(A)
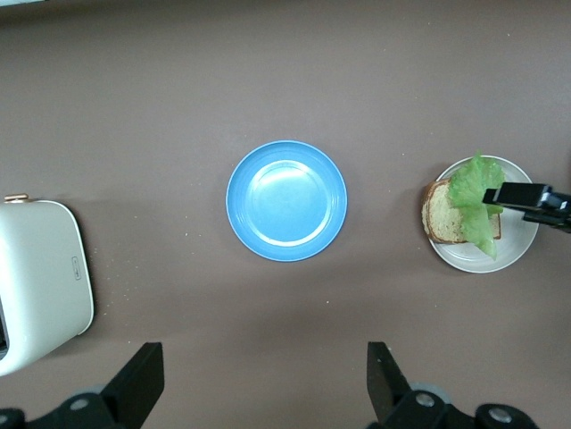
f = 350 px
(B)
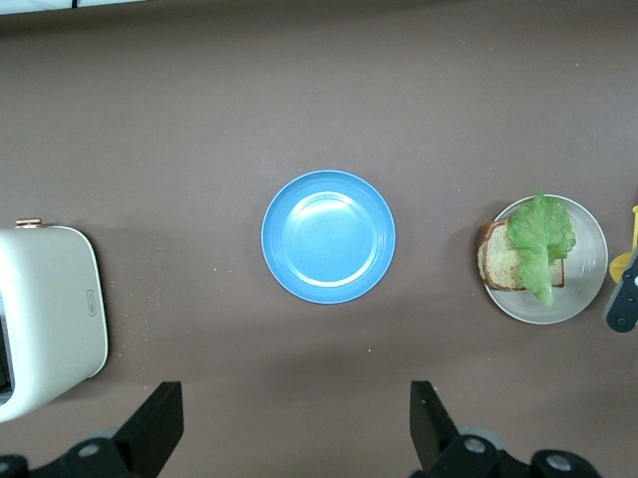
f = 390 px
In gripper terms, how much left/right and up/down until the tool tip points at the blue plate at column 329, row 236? 2.1 centimetres to the right, 3.5 centimetres up
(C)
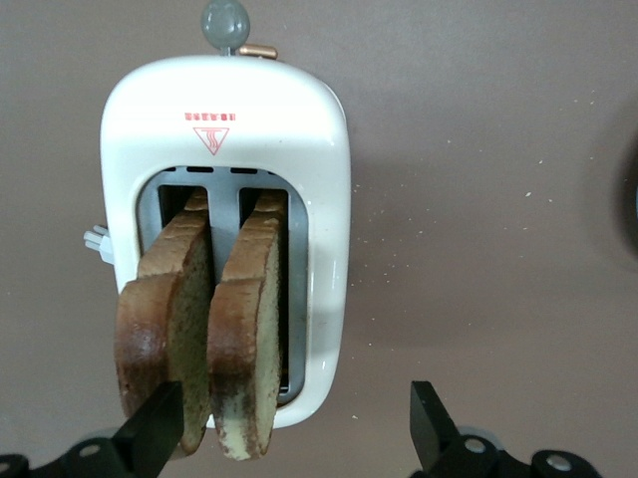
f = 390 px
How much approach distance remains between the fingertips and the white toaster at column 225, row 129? 2.6 centimetres
